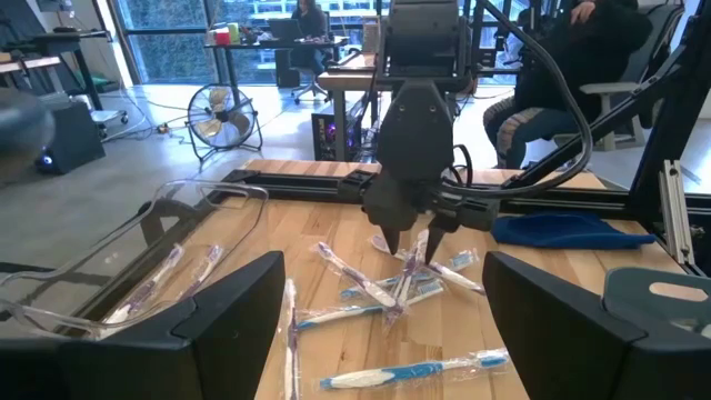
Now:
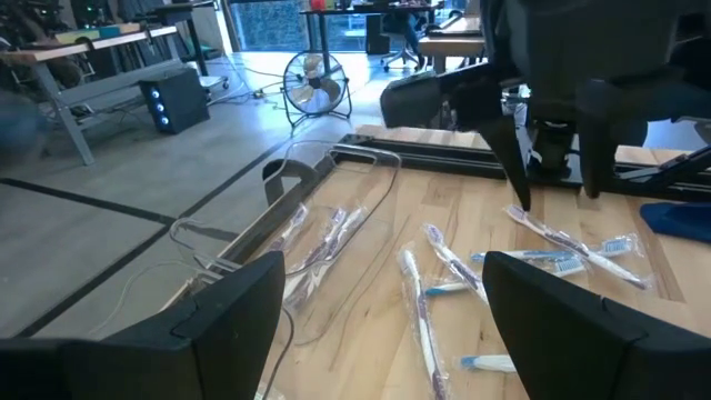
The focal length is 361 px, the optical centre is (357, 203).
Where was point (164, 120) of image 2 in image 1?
[47, 160]
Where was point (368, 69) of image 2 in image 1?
[280, 101]
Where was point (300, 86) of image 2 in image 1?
[207, 119]
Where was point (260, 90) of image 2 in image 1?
[164, 124]
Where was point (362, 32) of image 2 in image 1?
[274, 66]
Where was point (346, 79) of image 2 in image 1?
[254, 112]
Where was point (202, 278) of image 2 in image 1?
[48, 336]
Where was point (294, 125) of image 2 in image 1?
[203, 159]
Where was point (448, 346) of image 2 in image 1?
[309, 370]
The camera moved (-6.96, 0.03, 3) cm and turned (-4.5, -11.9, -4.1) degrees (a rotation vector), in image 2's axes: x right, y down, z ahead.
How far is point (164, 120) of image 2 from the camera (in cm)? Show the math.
Match in image 1: (47, 160)
Lens distortion: small
Corrected for the turn = (47, 160) rotated by (4.5, 11.9, 4.1) degrees = (160, 122)
Disparity in x = 160 - 164 = -4 px, too small to triangulate
Estimated depth ≈ 350.9 cm
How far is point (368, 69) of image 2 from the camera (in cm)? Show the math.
Match in image 1: (280, 101)
Lens distortion: small
Corrected for the turn = (280, 101) rotated by (4.5, 11.9, 4.1) degrees = (364, 69)
Disparity in x = 364 - 368 = -4 px, too small to triangulate
Estimated depth ≈ 455.6 cm
